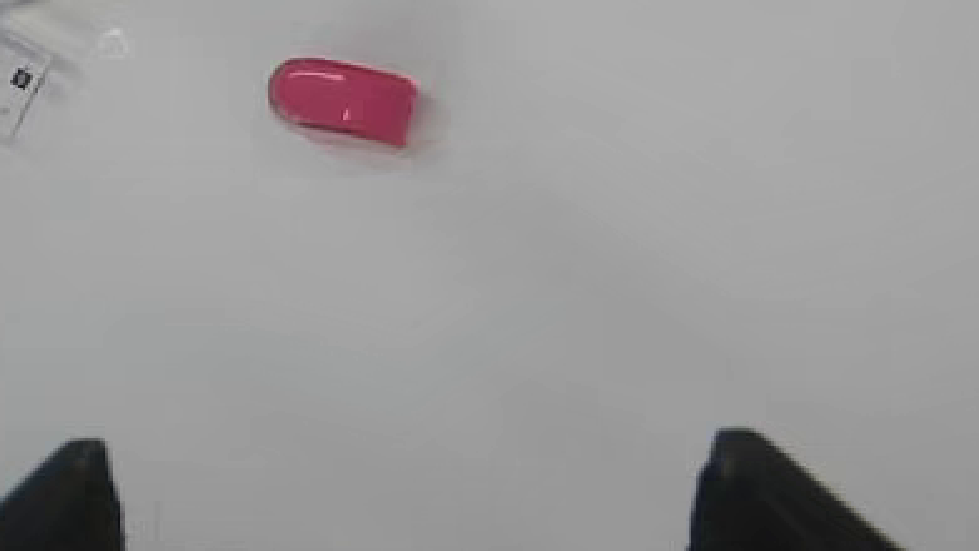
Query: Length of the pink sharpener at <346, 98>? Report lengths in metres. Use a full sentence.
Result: From one end to the other, the pink sharpener at <346, 98> is roughly 0.042 m.
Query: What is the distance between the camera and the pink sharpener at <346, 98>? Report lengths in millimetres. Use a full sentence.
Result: From the viewpoint of this photo, the pink sharpener at <346, 98> is 323 mm away.
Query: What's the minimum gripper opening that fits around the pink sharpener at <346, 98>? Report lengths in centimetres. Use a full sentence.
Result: Side to side, the width of the pink sharpener at <346, 98> is about 1.9 cm.
